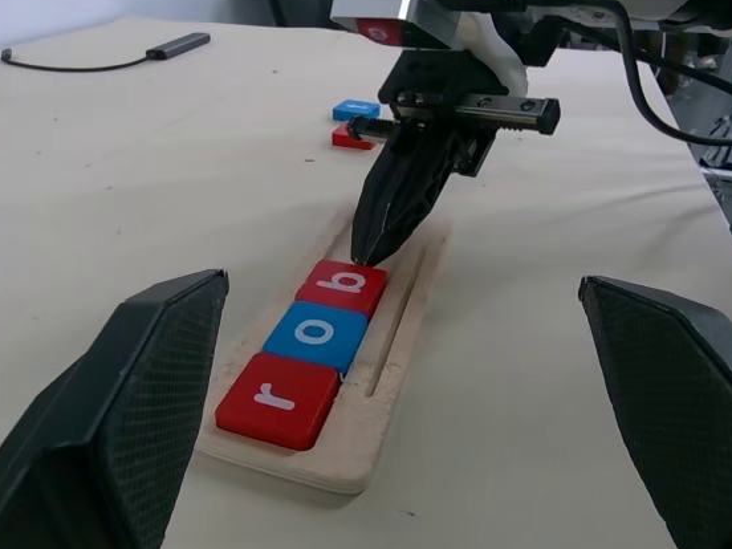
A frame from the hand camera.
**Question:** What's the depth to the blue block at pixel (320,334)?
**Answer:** Approximately 20.3 cm

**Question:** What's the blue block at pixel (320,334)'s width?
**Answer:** Approximately 3.3 cm

